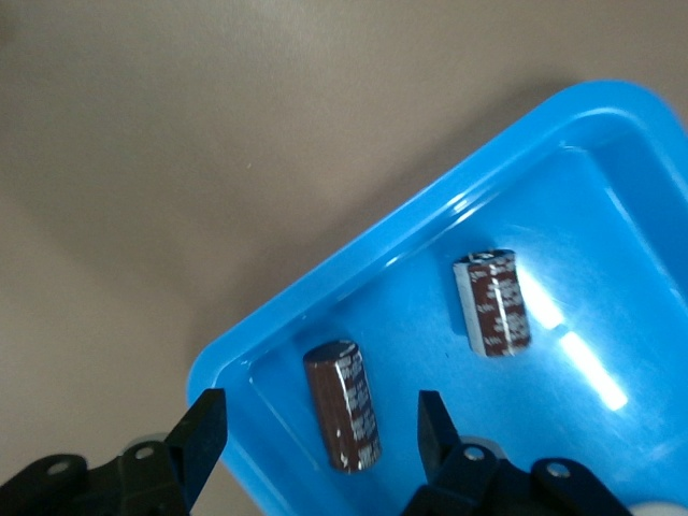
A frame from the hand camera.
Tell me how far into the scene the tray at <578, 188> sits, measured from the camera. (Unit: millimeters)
About 207 millimeters from the camera.
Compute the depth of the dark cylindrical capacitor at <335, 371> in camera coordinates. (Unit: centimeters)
I'd say 20.2 centimeters.
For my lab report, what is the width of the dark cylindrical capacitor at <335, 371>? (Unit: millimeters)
Looks like 29 millimeters.
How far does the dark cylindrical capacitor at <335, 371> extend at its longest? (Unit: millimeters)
About 66 millimeters, I think.
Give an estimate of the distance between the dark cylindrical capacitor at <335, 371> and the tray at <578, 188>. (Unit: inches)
That's roughly 5.9 inches.
